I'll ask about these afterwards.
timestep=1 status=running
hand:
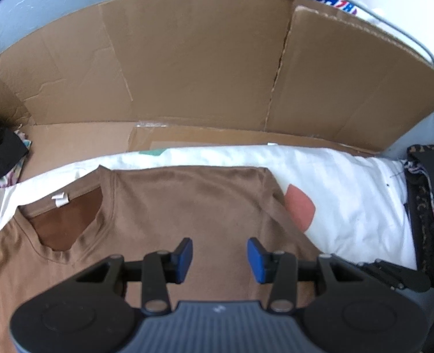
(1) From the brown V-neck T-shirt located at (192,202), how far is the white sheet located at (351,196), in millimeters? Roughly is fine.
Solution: Just about 213 millimetres.
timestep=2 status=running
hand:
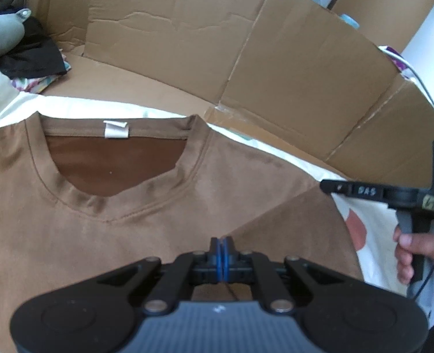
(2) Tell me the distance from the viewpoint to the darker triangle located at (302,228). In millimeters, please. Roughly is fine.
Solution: Depth: 215 millimetres.
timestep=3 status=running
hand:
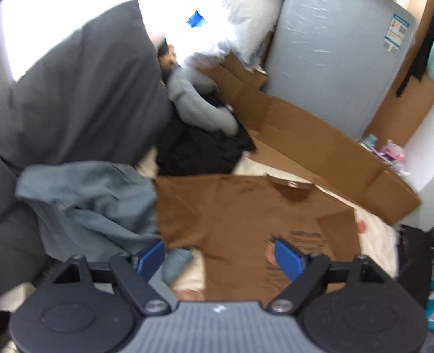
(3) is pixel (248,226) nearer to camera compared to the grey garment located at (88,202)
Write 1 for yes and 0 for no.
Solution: 0
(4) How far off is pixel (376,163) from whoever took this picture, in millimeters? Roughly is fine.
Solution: Depth: 609 millimetres.
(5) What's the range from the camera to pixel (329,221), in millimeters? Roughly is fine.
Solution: Pixel (329,221) sits about 614 millimetres away.
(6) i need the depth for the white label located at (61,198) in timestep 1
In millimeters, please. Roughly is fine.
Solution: I'd estimate 253 millimetres.
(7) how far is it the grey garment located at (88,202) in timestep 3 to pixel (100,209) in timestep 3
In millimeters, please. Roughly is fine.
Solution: Around 30 millimetres, point to point.
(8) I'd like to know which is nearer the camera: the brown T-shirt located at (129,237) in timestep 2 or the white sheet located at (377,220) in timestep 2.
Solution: Closer: the brown T-shirt
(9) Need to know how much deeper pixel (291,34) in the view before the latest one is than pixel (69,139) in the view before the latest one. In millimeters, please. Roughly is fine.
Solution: I'd say 45 millimetres.
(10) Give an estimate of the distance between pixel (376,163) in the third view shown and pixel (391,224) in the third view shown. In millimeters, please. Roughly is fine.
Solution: approx 278 millimetres
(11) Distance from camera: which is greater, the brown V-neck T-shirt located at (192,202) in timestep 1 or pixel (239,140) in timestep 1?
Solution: I'd go with pixel (239,140) in timestep 1.
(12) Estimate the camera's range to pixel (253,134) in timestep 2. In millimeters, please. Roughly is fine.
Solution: Around 324 millimetres.
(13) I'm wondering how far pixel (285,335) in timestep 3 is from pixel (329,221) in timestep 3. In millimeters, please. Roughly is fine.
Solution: Close to 673 millimetres.
